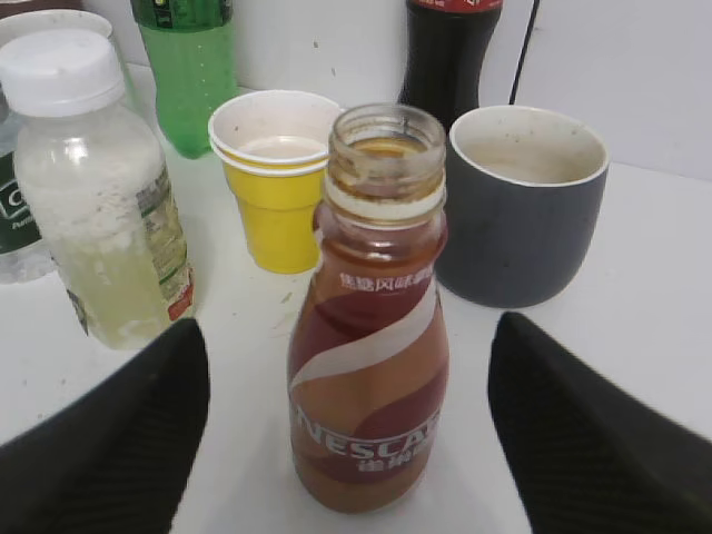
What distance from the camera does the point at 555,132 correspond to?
29.0 cm

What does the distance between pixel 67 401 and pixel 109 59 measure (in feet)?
0.495

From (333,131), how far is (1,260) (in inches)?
9.25

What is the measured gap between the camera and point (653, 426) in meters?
0.078

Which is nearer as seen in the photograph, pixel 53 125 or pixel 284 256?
pixel 53 125

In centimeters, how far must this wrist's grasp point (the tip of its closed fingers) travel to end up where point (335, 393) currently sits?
4.5

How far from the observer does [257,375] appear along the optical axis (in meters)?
0.258

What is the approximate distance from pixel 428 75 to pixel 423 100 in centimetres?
1.8

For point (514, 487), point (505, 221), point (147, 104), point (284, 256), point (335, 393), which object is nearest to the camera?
point (335, 393)

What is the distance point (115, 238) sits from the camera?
21.5cm

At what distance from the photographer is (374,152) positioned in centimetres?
13.4

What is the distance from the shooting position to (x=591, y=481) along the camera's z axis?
0.078 metres

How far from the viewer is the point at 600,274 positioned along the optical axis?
1.036ft

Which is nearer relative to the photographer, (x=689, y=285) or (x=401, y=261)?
(x=401, y=261)

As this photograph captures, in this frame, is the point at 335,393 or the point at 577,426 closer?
the point at 577,426

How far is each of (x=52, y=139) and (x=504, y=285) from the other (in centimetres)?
20.7

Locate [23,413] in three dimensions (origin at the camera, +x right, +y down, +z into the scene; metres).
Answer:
(-0.146, 0.072, 0.240)

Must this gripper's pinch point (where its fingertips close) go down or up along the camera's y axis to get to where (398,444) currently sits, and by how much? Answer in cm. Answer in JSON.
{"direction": "down", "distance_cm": 3.7}

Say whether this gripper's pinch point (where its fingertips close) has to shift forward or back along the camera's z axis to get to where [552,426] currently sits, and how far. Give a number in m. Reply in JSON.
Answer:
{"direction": "back", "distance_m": 0.030}

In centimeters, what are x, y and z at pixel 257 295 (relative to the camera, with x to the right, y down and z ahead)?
(-5.4, 2.6, 29.4)

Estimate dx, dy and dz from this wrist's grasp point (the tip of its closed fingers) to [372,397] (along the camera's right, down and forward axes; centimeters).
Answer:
(0.5, 1.9, 3.9)

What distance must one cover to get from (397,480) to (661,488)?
14.1 centimetres

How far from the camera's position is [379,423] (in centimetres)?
16.5

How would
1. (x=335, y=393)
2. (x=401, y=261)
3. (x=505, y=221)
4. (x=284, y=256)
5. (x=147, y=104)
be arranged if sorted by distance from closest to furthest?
(x=401, y=261) → (x=335, y=393) → (x=505, y=221) → (x=284, y=256) → (x=147, y=104)

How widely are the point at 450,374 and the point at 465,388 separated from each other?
10 millimetres

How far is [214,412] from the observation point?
0.244 m

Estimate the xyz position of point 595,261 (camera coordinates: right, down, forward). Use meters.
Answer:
(0.140, 0.009, 0.323)
